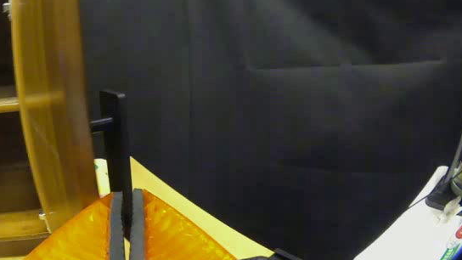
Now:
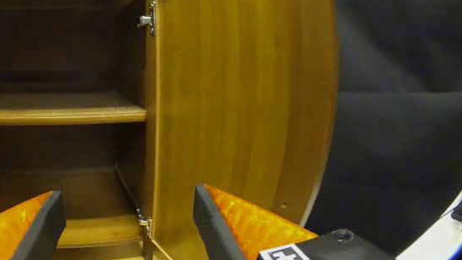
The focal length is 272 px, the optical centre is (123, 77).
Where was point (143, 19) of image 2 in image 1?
[5, 6]
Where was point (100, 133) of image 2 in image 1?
[17, 127]
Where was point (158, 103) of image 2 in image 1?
[19, 90]
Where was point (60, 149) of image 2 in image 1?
out of view
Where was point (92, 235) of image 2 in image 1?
[2, 230]
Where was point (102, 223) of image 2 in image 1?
[13, 218]
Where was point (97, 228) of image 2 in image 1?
[8, 223]
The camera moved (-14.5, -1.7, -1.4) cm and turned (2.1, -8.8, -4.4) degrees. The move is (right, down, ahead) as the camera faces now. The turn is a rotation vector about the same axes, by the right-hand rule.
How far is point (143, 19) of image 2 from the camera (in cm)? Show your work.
Match in image 1: (5, 6)
Lens distortion: too large to triangulate
Depth by eye: about 42.3 cm
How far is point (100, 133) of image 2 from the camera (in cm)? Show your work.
Match in image 1: (17, 127)
Lens distortion: too large to triangulate
Depth by eye: about 82.0 cm
